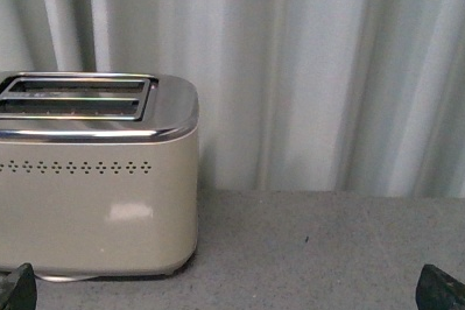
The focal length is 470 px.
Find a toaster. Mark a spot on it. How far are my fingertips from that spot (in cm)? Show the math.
Where the fingertips would meet: pixel (215, 276), depth ≈ 10.0 cm
Toaster: pixel (74, 167), depth ≈ 42.0 cm
Forward = object depth - fingertip depth = 42.0 - 10.0 = 32.0 cm
Right of the fingertips ≈ -10.3 cm
Down from the fingertips ≈ -2.7 cm
Total distance = sqrt(forward^2 + right^2 + down^2) = sqrt(32.0^2 + (-10.3)^2 + (-2.7)^2) = 33.7 cm
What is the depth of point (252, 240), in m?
0.559
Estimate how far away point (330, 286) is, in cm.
49.1
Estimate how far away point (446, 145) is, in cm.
64.5
